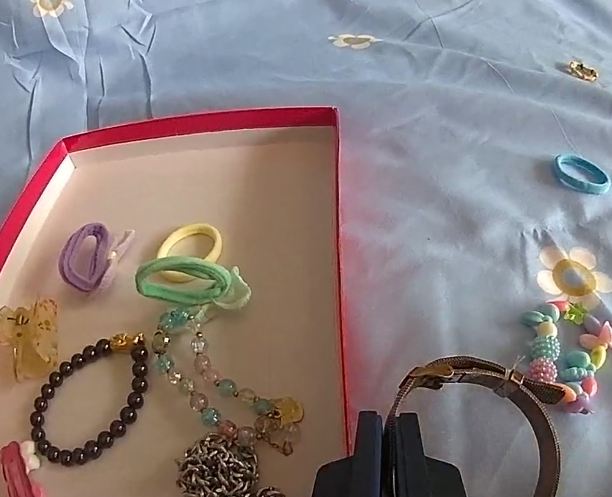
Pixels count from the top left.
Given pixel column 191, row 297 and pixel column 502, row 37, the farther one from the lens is pixel column 502, row 37.
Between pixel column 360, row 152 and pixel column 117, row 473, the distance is 234 mm.
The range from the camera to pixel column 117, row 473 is 158 mm.
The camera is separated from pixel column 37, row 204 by 270 mm.
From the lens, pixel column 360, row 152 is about 288 mm away.
